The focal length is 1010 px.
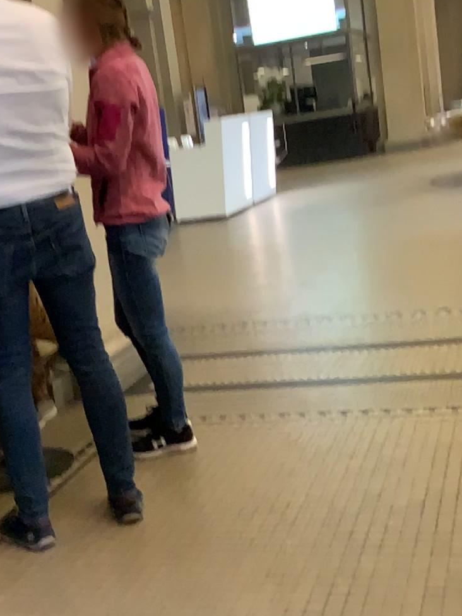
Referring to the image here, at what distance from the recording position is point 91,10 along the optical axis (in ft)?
10.6

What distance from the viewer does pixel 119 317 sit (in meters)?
3.54

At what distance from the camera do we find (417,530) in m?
2.70

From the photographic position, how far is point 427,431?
3465 millimetres

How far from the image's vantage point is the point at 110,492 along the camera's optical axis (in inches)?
118

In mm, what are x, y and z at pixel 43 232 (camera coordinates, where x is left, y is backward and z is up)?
(531, -2842, 214)

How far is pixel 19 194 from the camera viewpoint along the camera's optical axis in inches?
110

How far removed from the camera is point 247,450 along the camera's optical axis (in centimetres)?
351

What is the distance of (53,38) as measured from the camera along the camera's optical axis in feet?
9.28

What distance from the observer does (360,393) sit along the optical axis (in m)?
3.98
